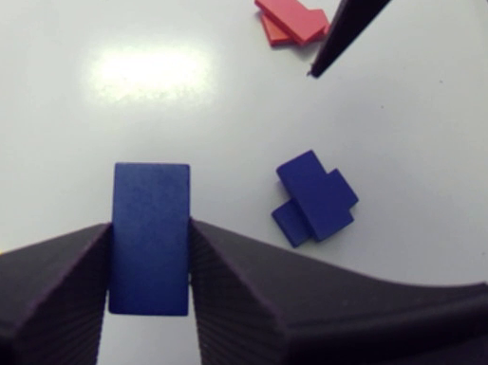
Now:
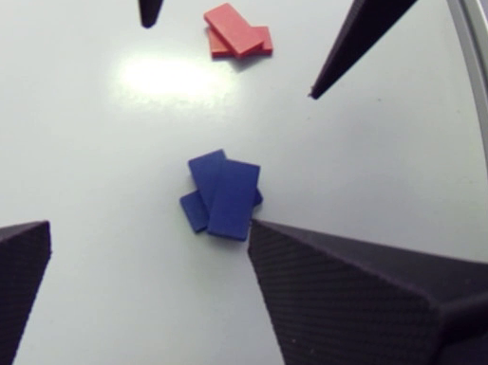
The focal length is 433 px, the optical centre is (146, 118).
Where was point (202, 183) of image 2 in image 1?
[297, 191]
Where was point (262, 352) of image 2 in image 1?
hidden
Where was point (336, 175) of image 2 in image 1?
[417, 165]
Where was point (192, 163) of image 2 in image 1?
[281, 169]
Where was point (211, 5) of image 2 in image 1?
out of view
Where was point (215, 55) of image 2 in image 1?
[273, 43]
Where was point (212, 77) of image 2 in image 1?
[275, 68]
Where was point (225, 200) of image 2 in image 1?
[324, 208]
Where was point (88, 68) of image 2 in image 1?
[132, 67]
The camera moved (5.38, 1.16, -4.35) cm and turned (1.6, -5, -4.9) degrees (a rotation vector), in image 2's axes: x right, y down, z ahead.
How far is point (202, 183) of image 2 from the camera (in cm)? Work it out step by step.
Same point in image 1: (297, 191)
Lens distortion: too large to triangulate
Depth ≈ 23.0 cm
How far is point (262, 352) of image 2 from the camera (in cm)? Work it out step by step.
Same point in image 1: hidden, so can't triangulate
Depth ≈ 19.3 cm
